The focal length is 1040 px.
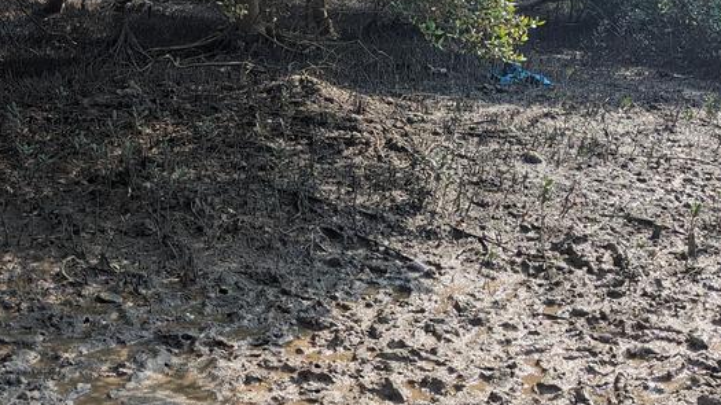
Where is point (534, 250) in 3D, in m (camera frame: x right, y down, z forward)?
(1.00, 0.27, 6.30)

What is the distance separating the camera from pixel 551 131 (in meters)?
9.24

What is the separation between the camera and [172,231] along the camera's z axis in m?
5.91

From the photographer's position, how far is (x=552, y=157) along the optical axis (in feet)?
27.4

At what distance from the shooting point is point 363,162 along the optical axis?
7.49 m

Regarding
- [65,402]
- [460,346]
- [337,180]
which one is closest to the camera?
[65,402]

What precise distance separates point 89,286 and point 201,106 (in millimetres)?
3268

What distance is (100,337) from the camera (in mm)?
4677

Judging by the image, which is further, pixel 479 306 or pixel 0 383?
pixel 479 306

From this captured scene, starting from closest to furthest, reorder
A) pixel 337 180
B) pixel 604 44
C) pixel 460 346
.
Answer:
pixel 460 346 → pixel 337 180 → pixel 604 44

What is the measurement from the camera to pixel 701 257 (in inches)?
250

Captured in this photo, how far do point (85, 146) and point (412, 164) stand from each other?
235 centimetres

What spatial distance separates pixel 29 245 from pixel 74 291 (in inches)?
25.8

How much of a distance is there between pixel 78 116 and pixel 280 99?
1.68 meters

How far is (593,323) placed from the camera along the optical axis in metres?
5.31

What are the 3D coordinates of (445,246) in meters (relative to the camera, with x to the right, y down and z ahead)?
(0.49, 0.25, 6.27)

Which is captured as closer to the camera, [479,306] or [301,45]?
[479,306]

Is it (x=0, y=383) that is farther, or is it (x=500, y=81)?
(x=500, y=81)

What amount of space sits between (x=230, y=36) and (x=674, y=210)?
18.4 feet

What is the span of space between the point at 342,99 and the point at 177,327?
422cm

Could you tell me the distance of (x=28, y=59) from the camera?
10.5 metres

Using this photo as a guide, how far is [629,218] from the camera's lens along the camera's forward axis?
697 cm

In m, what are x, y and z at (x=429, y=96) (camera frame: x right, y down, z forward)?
(0.66, -1.05, 10.31)
